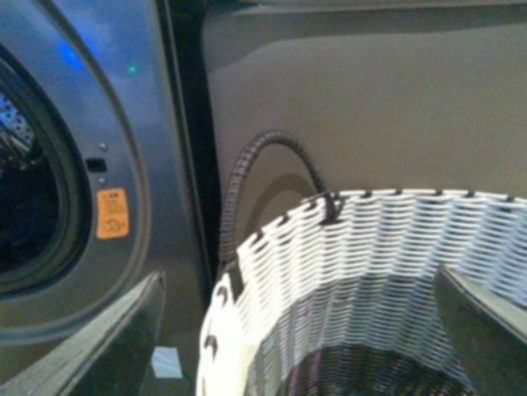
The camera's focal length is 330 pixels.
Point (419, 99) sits 12.2 inches from the camera.
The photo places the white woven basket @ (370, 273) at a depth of 15.7 inches.
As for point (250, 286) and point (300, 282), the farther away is point (300, 282).
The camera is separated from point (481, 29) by 11.1 inches.
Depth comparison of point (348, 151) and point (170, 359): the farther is point (170, 359).
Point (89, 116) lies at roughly 11.8 inches from the camera.
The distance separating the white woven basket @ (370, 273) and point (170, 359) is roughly 12.3 inches.
